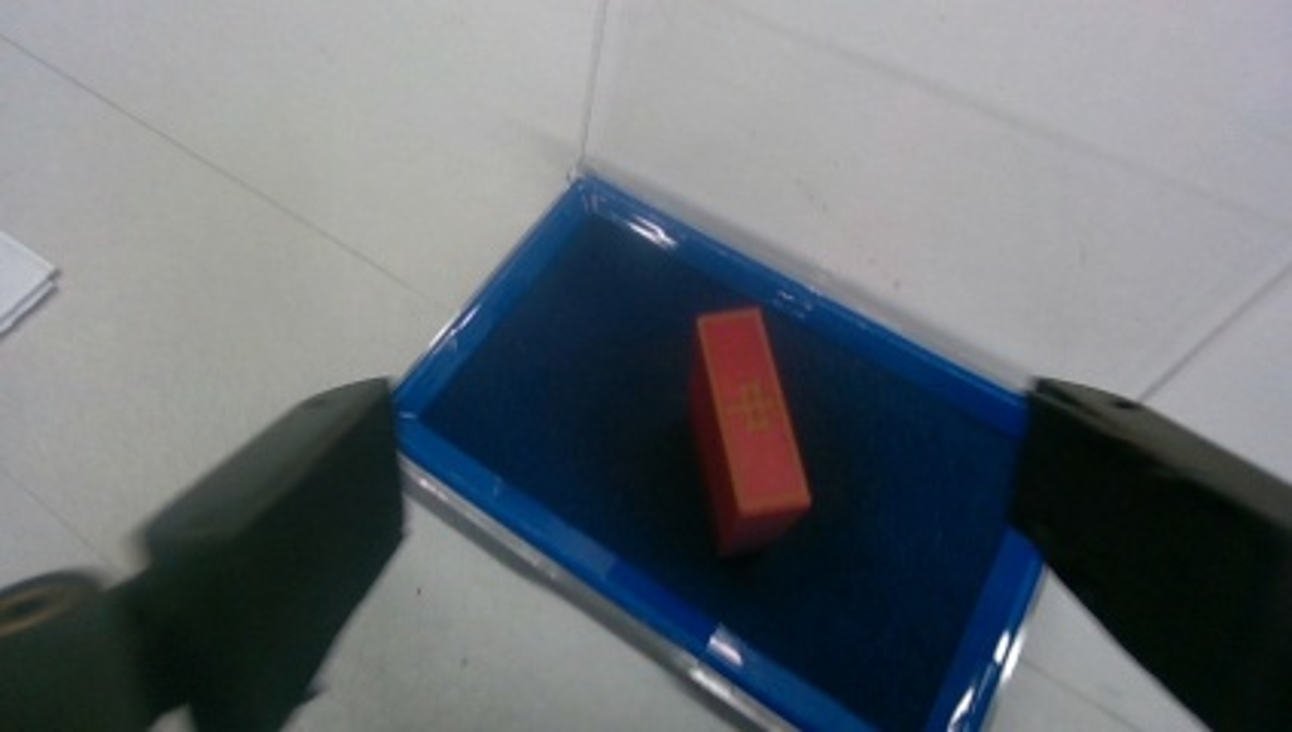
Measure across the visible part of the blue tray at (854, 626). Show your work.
Real size ≈ 13.2 cm
Opposite edges: (451, 326), (1023, 619)
Size in pixels = √((1023 − 451)² + (619 − 326)²) = 643 px
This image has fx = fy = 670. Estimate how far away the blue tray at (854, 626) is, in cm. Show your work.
Distance from the camera = focal length × real size ÷ size in pixels = 670 × 13.2 ÷ 643 = 13.8 cm
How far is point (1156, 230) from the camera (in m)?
0.180
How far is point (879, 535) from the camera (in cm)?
13.3
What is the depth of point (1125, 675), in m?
0.135
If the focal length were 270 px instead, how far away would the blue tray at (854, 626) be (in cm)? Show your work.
Distance from the camera = focal length × real size ÷ size in pixels = 270 × 13.2 ÷ 643 = 5.5 cm
